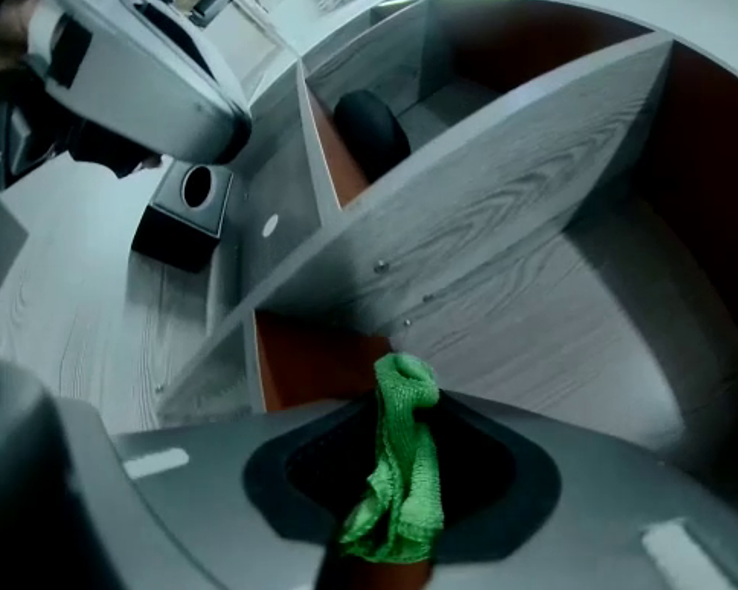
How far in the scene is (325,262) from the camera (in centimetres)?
10.3

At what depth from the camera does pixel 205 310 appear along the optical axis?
0.362m

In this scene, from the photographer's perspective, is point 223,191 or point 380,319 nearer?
point 380,319

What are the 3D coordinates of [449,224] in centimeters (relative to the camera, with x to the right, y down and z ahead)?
(3.9, -3.5, 10.5)

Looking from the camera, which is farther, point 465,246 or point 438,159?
point 465,246

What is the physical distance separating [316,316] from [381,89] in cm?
34.5

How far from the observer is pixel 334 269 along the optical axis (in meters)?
0.109

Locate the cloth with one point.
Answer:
[400, 471]

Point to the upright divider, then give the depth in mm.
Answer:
[500,188], 91 mm

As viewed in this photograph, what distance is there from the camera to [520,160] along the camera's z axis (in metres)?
0.079

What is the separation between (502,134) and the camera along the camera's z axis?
0.066 m

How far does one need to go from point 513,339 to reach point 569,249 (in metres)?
0.088

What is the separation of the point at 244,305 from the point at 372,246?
0.078 metres

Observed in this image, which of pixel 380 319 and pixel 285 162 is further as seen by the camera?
pixel 285 162

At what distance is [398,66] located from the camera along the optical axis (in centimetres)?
24.2

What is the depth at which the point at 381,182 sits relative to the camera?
8.5cm

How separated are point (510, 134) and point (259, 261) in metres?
0.441

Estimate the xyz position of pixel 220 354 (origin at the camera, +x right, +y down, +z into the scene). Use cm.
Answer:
(-10.4, 4.2, 15.0)

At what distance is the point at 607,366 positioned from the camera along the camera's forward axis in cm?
10.7
